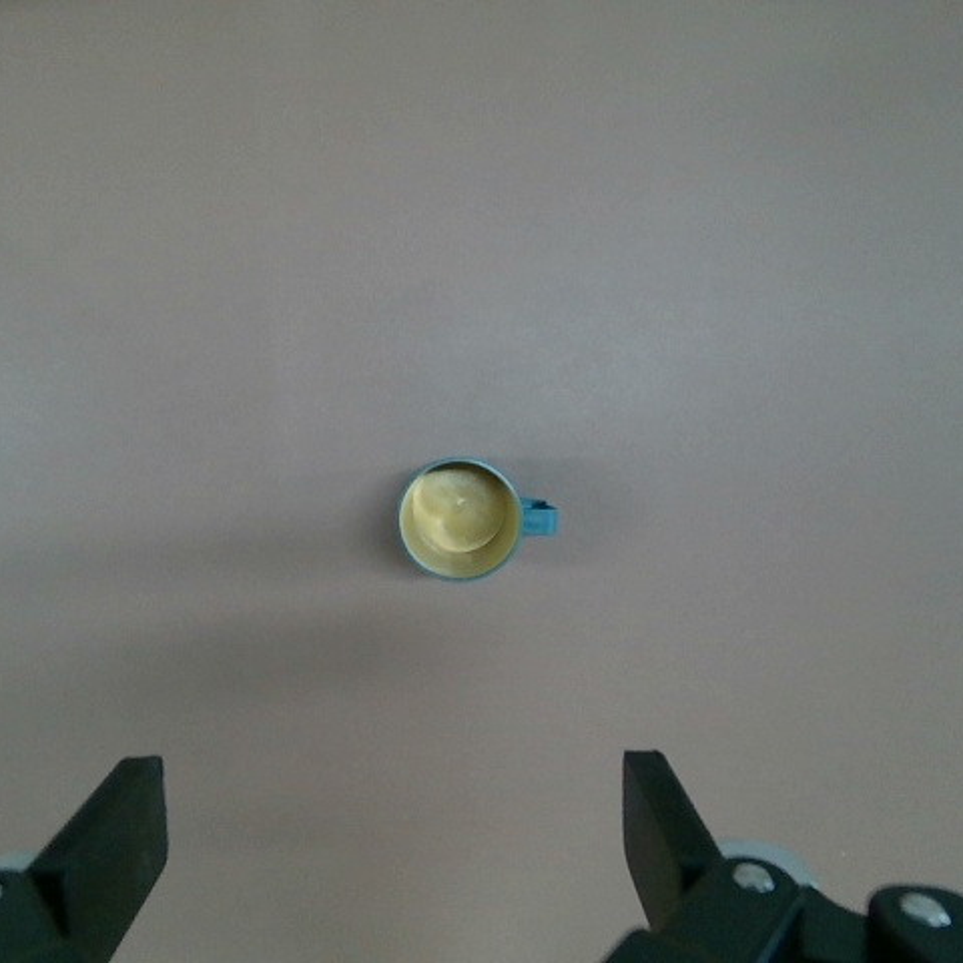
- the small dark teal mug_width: 96 mm.
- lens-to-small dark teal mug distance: 599 mm.
